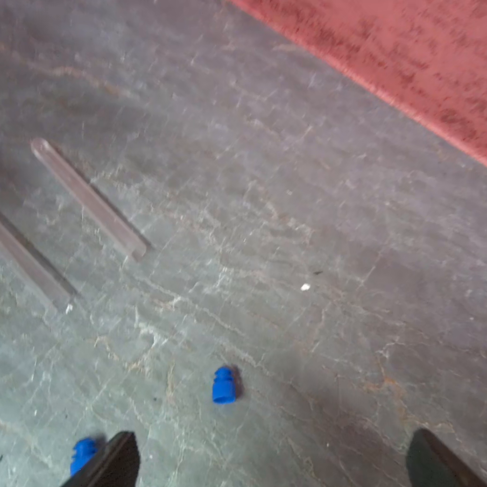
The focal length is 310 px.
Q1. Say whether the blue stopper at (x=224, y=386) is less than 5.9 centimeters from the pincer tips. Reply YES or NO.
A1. NO.

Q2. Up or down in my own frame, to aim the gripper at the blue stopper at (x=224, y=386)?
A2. Down.

